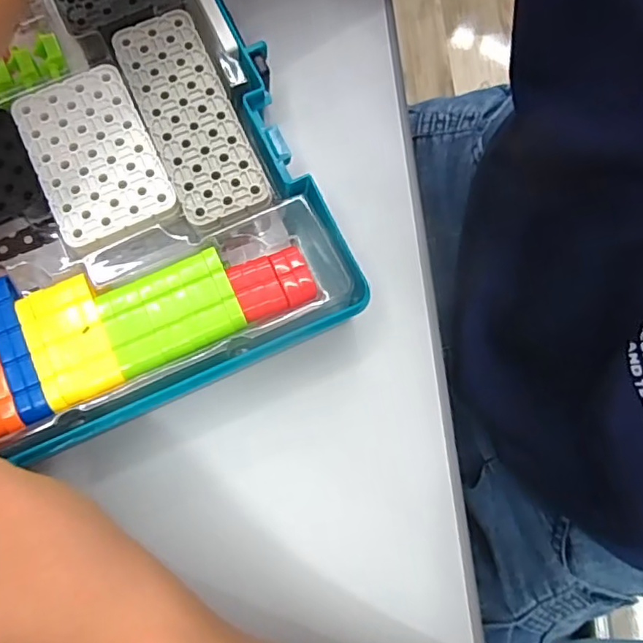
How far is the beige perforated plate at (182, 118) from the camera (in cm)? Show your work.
Edge pixels: (146, 20), (233, 217)
Actual size ≈ 9.4 cm
Size in the image = √((233 - 146)² + (217 - 20)²) = 215 px
Focal length ≈ 560 px
Distance = focal length × actual size / size in the image = 560 × 9.4 / 215 = 24.5 cm
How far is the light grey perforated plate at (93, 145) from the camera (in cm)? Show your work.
Edge pixels: (63, 80), (126, 231)
Actual size ≈ 7.1 cm
Size in the image = √((126 - 63)² + (231 - 80)²) = 164 px
Distance = focal length × actual size / size in the image = 560 × 7.1 / 164 = 24.2 cm
